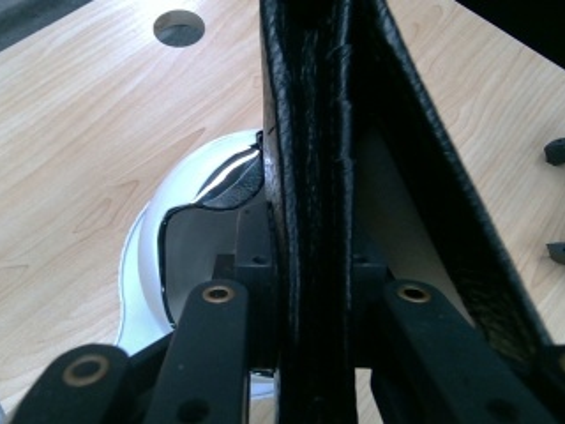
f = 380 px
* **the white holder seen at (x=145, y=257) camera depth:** 17.4 cm
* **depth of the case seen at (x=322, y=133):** 7.6 cm
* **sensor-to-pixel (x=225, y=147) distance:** 18.5 cm
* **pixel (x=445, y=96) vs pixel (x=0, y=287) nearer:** pixel (x=0, y=287)
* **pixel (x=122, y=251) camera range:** 26.6 cm
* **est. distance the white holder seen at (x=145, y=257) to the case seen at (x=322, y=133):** 12.7 cm
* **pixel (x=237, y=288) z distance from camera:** 7.6 cm
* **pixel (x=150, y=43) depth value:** 35.3 cm
